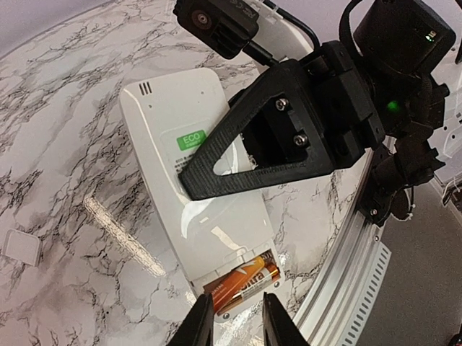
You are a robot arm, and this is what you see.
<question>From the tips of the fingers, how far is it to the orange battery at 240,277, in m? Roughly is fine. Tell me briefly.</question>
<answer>The Euclidean distance from the gripper fingertips to the orange battery at 240,277 is 0.03 m.</answer>
